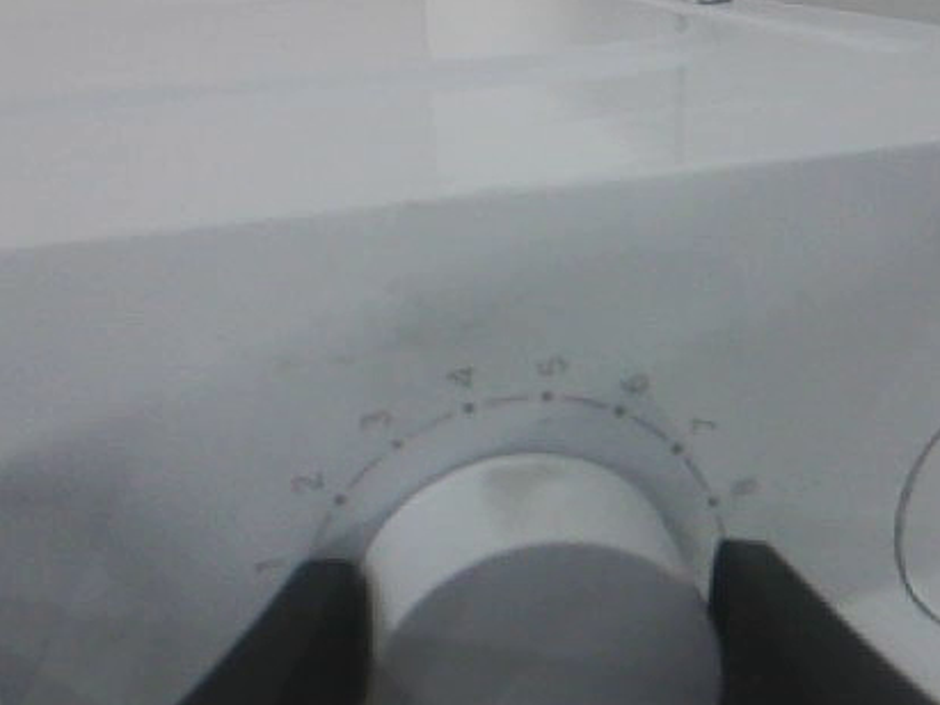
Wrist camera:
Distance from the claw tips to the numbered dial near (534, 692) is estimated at 0.012 meters.
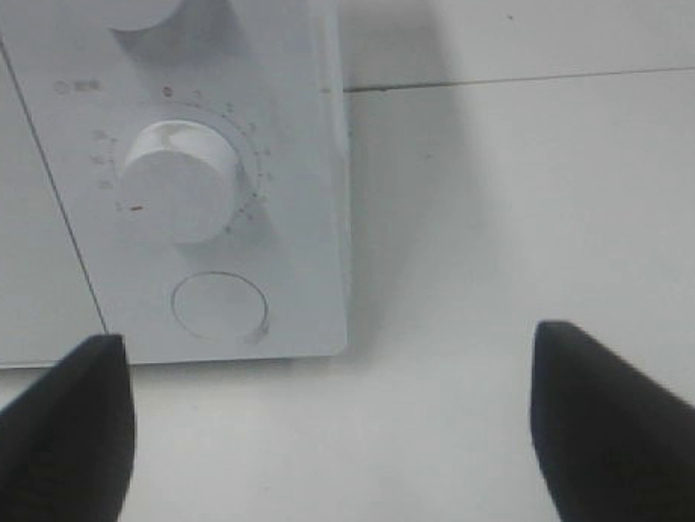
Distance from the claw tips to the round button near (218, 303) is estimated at 0.165 meters.
